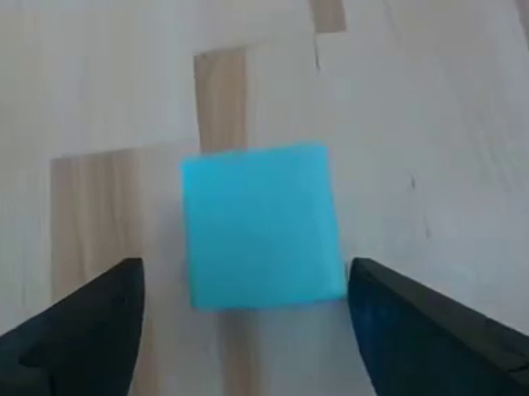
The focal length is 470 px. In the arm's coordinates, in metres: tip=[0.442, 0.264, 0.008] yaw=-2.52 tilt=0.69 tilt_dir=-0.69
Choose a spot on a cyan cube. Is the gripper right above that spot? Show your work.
Cyan cube: pixel (264, 254)
Where the gripper would land: (251, 279)
Offset right in the picture ≈ 0.005 m
Offset up in the picture ≈ 0.002 m
Picture right, in the arm's axes = (cos(yaw), sin(yaw)) = (cos(-2.52), sin(-2.52)) = (-0.813, -0.582)
Picture up, in the arm's axes = (-sin(yaw), cos(yaw)) = (0.582, -0.813)
Move = offset right * picture right + offset up * picture up = 0.005 * (-0.813, -0.582) + 0.002 * (0.582, -0.813) = (-0.003, -0.005) m
Target = tip + move = (0.442, 0.264) + (-0.003, -0.005) = (0.439, 0.259) m
Length of the move = sqrt((-0.003)^2 + (-0.005)^2) = 0.006 m
Lined up (within 0.02 m)? 0.006 < 0.02, so yes
